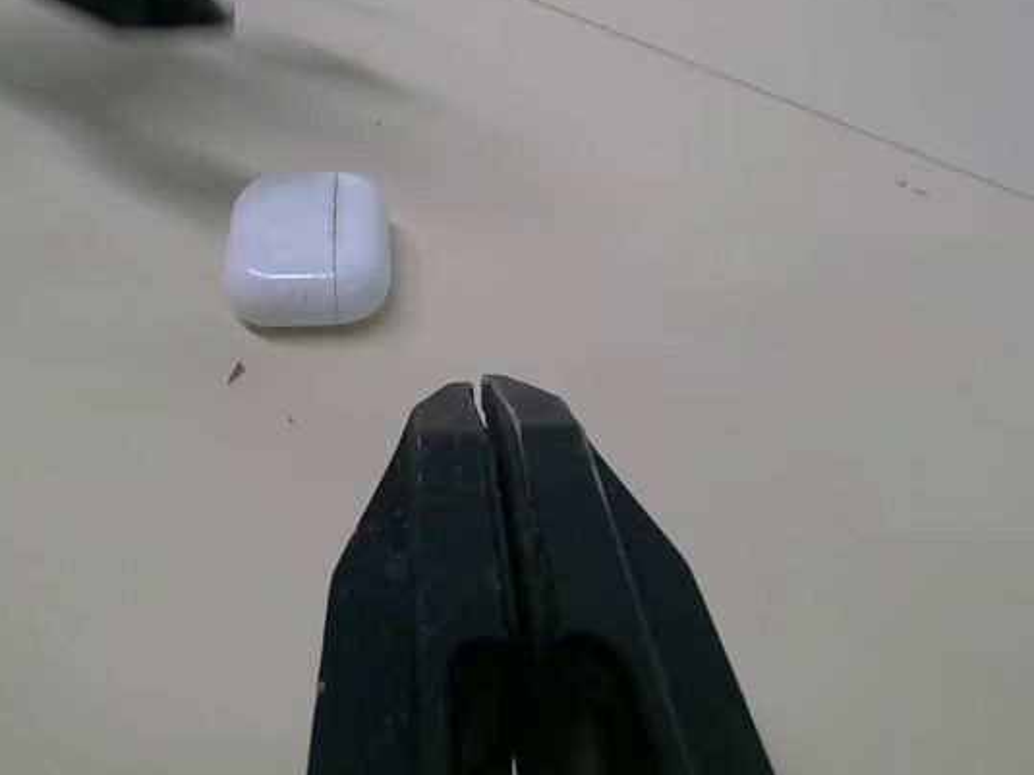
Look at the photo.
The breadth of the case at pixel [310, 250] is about 4.3 cm.
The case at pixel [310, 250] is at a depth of 19.0 cm.
